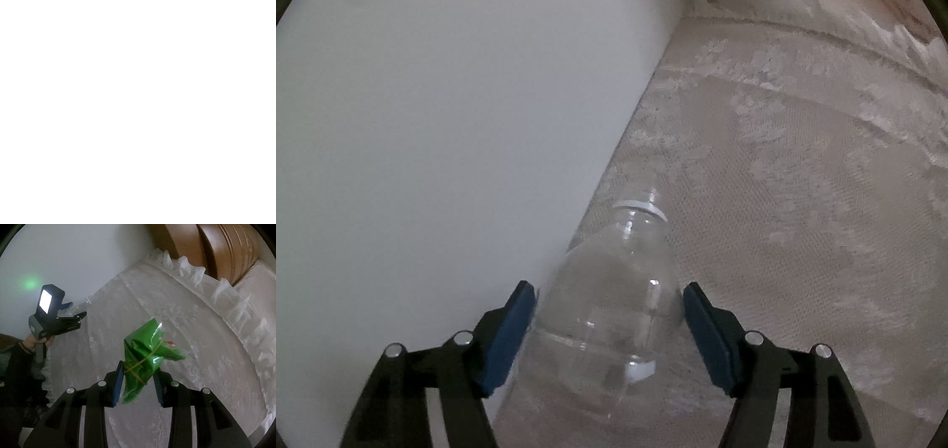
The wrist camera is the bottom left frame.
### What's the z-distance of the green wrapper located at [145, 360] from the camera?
3.7in

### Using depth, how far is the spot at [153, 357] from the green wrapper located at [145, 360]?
0.3in

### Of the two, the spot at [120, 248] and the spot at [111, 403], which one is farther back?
the spot at [120, 248]

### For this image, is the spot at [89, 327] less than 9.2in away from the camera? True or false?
false

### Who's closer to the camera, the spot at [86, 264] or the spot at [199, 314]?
the spot at [199, 314]

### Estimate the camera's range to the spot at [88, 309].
12.9in

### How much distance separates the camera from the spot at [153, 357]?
3.8in

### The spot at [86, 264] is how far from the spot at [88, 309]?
6.3in

